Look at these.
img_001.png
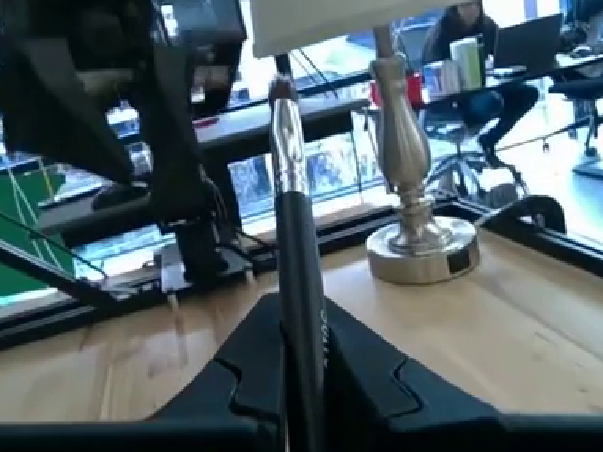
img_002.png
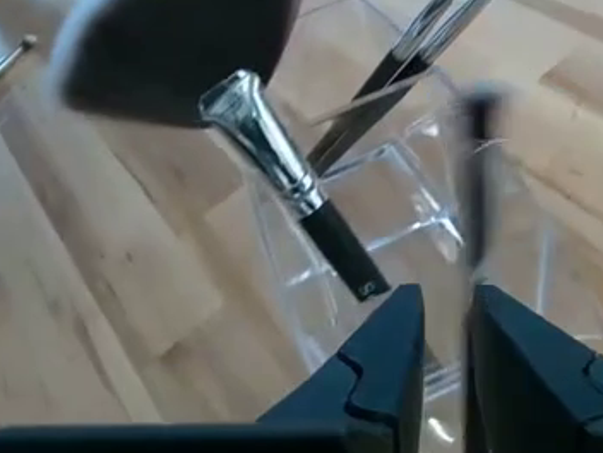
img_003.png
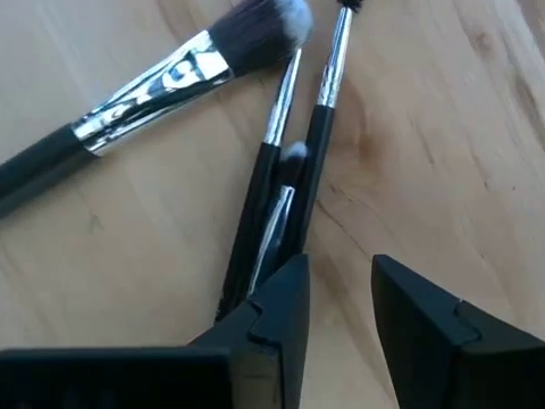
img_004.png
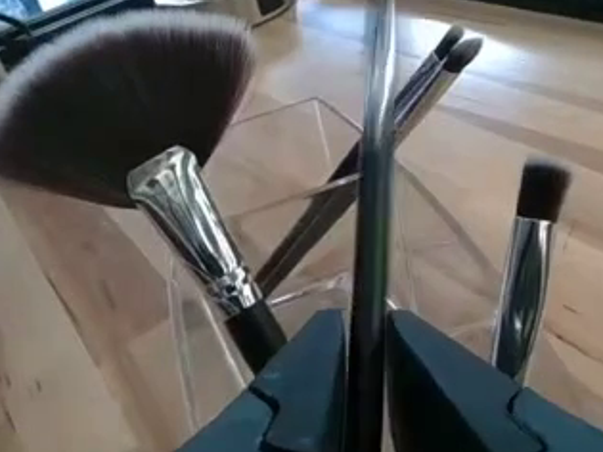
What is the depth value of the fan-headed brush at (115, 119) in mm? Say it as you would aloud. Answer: one hundred fifty-four millimetres
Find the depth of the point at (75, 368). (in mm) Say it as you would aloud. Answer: two hundred fifty-two millimetres
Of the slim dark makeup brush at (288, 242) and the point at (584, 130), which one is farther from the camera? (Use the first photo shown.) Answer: the point at (584, 130)
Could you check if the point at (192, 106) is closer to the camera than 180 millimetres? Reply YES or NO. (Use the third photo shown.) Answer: YES
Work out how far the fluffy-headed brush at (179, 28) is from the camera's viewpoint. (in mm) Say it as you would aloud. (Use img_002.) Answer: one hundred fifty-four millimetres
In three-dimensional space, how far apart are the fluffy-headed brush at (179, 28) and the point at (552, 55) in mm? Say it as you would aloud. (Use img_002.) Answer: one hundred ninety-nine millimetres
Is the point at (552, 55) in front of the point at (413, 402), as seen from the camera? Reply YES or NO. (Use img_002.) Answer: NO
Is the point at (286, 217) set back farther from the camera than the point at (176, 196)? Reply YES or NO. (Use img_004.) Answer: YES
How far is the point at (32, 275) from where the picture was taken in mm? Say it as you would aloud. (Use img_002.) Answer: two hundred ninety millimetres
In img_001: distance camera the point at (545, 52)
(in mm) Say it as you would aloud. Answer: two thousand eight hundred thirty-eight millimetres
